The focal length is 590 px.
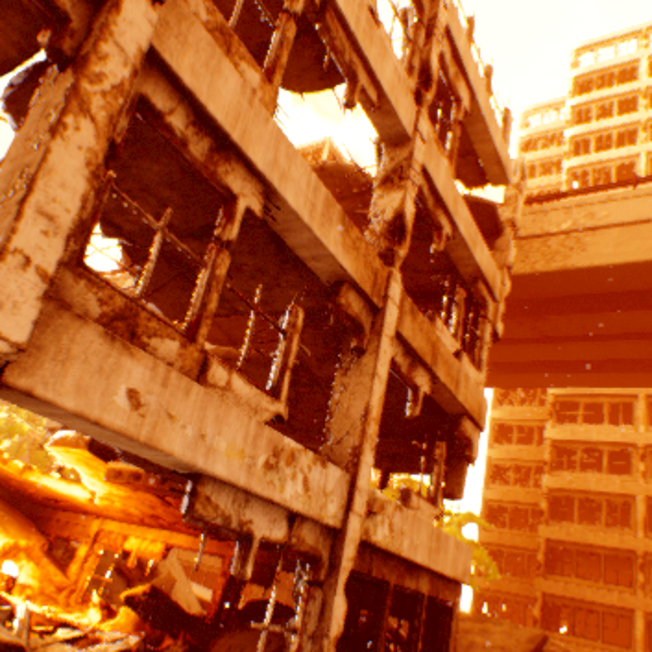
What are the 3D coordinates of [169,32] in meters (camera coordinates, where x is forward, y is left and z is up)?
(5.06, 1.34, 2.45)

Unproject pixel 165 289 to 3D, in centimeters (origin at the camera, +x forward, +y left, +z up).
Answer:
(953, 266, 58)

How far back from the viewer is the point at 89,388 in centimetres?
409

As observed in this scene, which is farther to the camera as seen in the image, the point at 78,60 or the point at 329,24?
the point at 329,24

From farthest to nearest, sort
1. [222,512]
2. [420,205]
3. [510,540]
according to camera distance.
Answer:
[510,540]
[420,205]
[222,512]

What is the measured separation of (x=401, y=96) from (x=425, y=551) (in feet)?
23.1

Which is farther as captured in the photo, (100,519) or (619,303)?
(619,303)

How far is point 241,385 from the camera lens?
5.72 metres

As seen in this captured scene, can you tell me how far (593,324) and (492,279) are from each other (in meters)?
15.3

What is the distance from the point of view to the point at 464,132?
13.7 m

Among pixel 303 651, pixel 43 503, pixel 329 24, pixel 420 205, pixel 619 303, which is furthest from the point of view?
pixel 619 303

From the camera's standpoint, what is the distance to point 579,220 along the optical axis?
23.3 meters

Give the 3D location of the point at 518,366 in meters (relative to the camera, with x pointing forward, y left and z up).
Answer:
(32.53, -10.14, -2.31)

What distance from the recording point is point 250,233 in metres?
7.44

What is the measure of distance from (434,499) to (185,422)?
6.39m

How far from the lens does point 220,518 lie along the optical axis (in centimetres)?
535

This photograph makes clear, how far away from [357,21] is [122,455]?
639 centimetres

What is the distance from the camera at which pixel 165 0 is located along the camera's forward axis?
16.2ft

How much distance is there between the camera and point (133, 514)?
14.3 metres

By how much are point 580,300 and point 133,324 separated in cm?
2451

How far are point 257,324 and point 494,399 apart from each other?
3276 centimetres

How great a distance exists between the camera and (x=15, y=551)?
48.2 ft

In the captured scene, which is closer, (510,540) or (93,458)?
(93,458)
